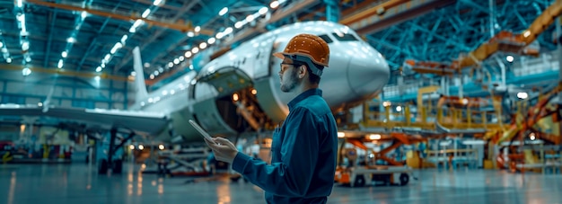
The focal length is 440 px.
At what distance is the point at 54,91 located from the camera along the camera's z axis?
6.69 meters

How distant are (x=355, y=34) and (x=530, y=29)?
1124 cm

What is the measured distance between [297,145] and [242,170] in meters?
0.28

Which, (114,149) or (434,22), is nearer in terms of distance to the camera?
(114,149)

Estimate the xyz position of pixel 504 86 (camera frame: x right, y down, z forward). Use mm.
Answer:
(10776, -737, 21250)

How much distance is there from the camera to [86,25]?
6.53 meters

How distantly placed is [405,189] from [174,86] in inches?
373

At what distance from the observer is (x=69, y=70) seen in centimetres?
651

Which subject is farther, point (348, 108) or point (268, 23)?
point (268, 23)

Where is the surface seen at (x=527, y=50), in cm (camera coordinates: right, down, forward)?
(1084, -225, 1934)

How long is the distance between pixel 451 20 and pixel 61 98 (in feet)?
76.8

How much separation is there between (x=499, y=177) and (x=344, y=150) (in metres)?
5.19

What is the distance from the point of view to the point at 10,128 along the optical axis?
28.1ft

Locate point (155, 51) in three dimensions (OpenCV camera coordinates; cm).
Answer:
(-608, -244, 2138)

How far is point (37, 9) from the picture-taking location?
18.2 ft

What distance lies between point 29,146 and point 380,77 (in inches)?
340

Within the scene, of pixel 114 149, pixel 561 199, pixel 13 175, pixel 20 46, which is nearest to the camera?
pixel 20 46

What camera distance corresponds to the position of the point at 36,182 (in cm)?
1058

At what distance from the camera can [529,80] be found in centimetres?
2797

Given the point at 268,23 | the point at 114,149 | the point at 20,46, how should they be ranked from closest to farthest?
the point at 20,46
the point at 114,149
the point at 268,23

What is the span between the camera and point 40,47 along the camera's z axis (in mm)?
5684

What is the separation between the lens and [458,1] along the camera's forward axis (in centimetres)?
2128

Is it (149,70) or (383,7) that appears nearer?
(383,7)
